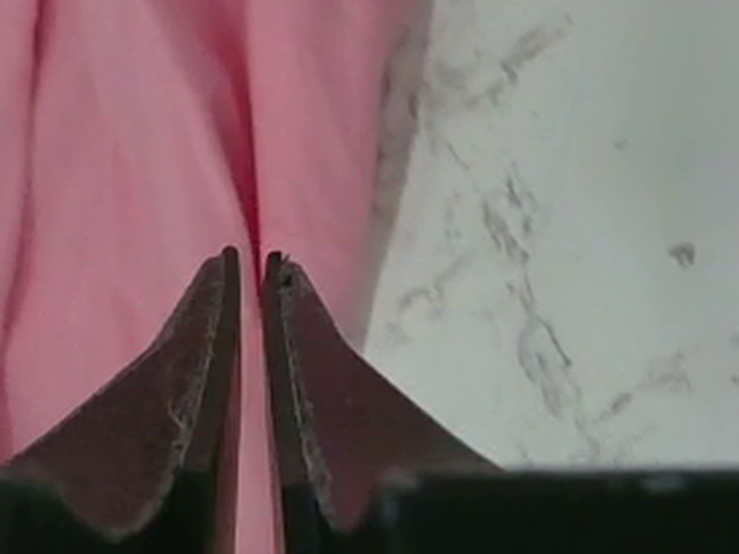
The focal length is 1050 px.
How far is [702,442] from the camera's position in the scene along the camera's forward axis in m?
0.246

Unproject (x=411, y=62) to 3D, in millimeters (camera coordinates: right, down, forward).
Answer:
(10, -51, 247)

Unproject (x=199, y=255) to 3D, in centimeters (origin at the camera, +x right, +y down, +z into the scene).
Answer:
(-4.2, -0.5, 25.9)

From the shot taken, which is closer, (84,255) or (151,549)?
(151,549)

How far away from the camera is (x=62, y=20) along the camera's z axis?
0.895 ft

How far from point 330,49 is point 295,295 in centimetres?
12.9

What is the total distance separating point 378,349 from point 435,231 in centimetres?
3.3

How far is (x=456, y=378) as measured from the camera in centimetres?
26.0

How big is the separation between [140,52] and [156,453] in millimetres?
188

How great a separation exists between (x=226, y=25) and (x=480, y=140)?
0.220 ft

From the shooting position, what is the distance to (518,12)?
0.779ft

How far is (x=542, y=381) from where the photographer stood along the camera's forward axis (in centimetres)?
25.4

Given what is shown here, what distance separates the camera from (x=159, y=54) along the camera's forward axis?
24.8 centimetres

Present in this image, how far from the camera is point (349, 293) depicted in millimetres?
258

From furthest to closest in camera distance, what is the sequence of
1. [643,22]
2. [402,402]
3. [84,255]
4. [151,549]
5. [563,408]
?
1. [84,255]
2. [563,408]
3. [643,22]
4. [402,402]
5. [151,549]

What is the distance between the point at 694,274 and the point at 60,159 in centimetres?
16.4

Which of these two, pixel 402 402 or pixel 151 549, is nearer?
pixel 151 549

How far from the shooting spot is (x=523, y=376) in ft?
0.836

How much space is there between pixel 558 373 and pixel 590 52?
7.4 centimetres

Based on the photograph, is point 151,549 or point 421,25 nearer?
point 151,549

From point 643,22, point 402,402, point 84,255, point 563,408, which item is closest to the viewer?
point 402,402

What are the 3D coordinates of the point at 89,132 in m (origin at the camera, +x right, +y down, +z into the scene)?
(-0.076, -0.039, 0.276)

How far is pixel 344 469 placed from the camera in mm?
80
